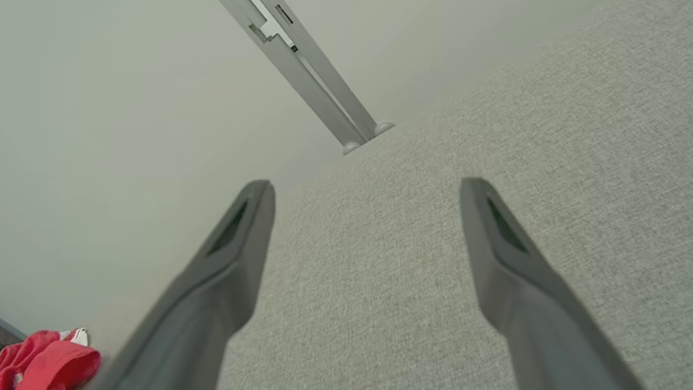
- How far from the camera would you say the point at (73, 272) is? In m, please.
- 1.048 m
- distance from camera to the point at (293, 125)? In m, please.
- 0.818 m
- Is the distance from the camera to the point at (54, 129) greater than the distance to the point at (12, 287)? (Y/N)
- N
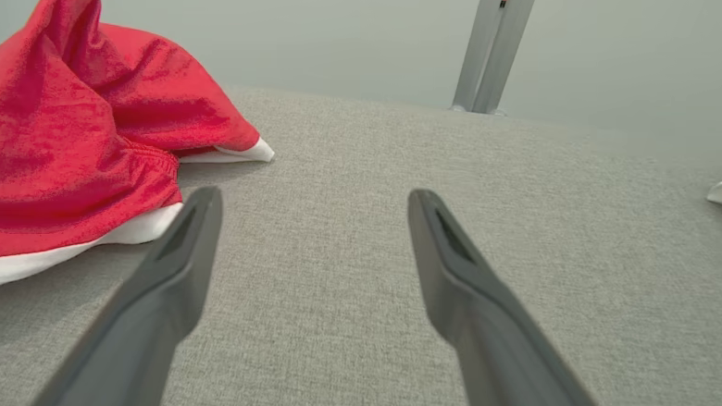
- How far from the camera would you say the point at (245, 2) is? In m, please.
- 0.663 m
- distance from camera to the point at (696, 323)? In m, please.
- 0.257 m
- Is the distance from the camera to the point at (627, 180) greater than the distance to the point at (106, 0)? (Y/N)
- N
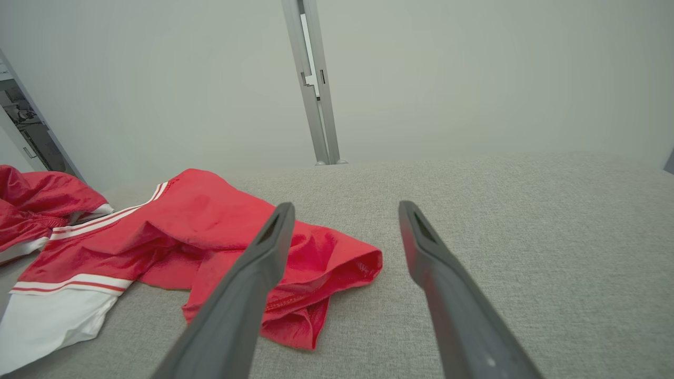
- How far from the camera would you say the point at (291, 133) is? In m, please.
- 0.790 m
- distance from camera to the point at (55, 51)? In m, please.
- 0.756 m
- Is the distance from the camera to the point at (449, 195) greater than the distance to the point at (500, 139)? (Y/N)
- N
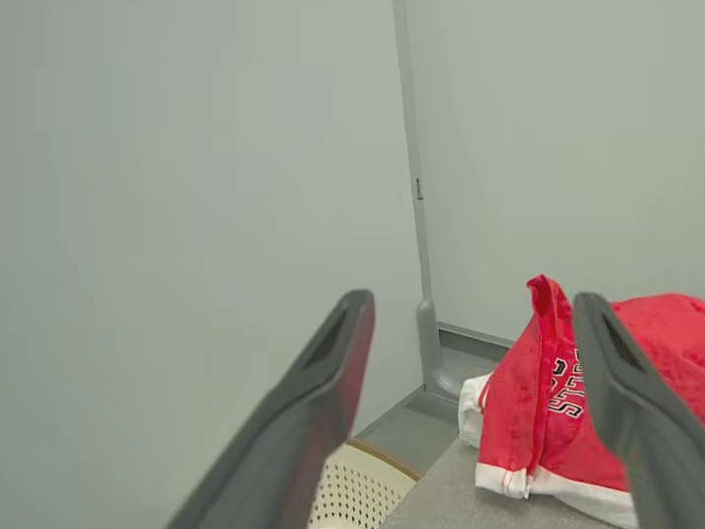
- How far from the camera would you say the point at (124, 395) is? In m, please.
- 0.532 m
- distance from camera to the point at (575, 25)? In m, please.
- 0.711 m
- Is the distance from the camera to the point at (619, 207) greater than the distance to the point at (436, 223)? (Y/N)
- N
